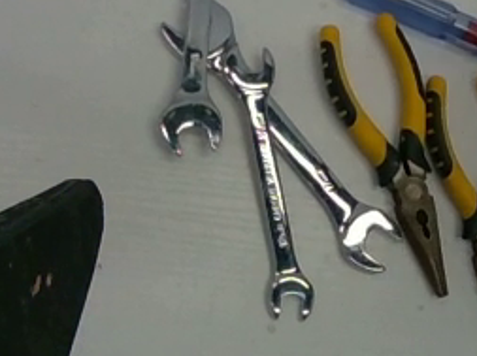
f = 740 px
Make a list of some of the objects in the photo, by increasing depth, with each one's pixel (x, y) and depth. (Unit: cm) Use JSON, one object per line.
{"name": "silver wrench", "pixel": [289, 279], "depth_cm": 37.7}
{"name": "silver wrench", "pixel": [353, 219], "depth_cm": 39.8}
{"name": "yellow black pliers", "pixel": [402, 170], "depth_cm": 41.3}

